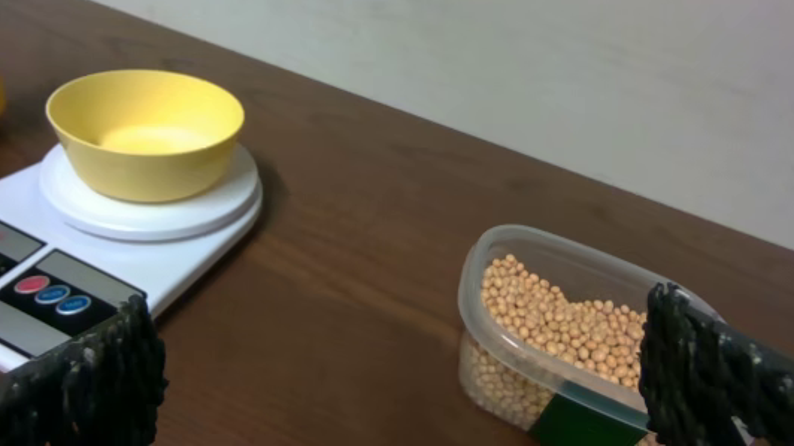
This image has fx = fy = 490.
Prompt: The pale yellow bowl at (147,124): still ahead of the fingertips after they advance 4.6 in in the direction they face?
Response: yes

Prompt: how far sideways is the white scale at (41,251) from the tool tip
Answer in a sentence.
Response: The left/right gap between the gripper fingers and the white scale measures 8.1 in to the left.

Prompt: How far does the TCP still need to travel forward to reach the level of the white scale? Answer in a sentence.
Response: Depth-wise, along the approach, the white scale lies in front of the fingers by 6.4 in.

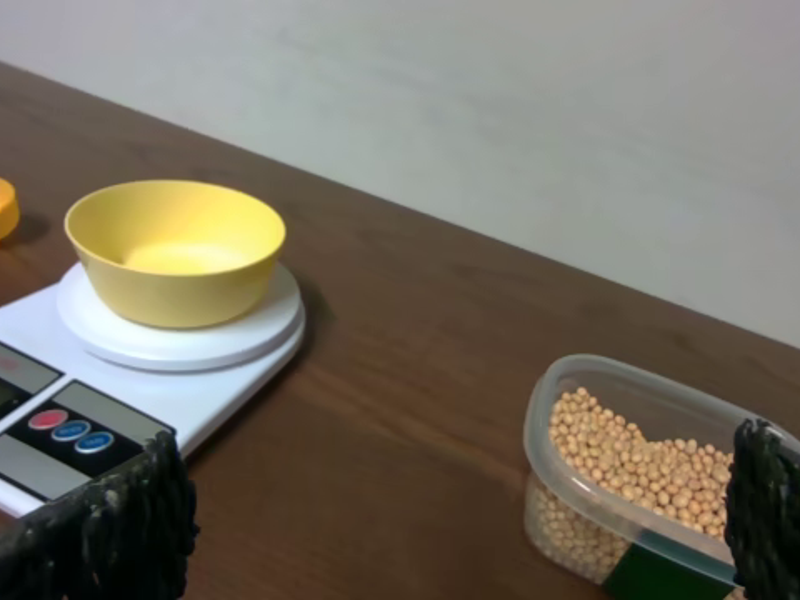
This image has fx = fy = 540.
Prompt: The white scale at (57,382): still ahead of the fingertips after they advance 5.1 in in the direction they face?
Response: yes

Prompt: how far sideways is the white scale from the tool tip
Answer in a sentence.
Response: The left/right gap between the gripper fingers and the white scale measures 8.1 in to the left.

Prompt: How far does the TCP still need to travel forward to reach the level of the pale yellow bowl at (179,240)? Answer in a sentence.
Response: Depth-wise, along the approach, the pale yellow bowl at (179,240) lies in front of the fingers by 10.5 in.

